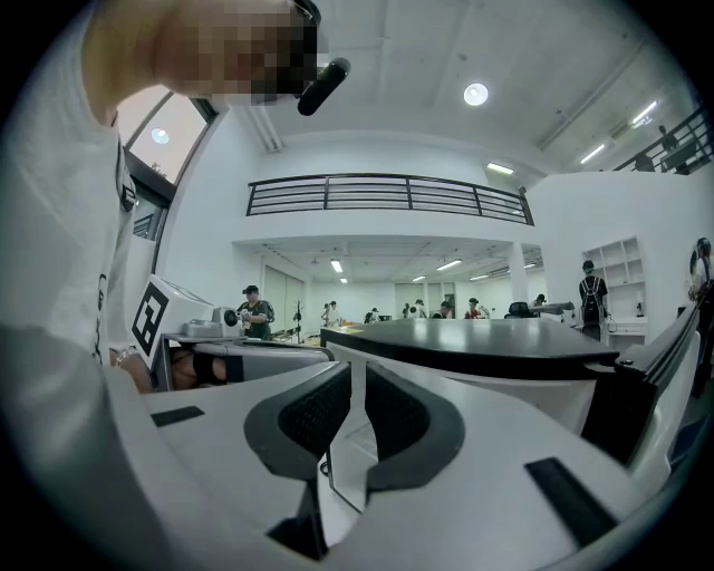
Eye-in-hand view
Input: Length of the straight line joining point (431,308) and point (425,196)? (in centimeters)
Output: 331.6 cm
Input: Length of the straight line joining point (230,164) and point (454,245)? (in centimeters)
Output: 470.7 cm
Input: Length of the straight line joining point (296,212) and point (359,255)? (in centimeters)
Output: 194.8 cm
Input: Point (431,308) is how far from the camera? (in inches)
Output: 193.8 in
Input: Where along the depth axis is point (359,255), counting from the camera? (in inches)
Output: 165.8 in
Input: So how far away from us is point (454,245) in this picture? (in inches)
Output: 130.0 in
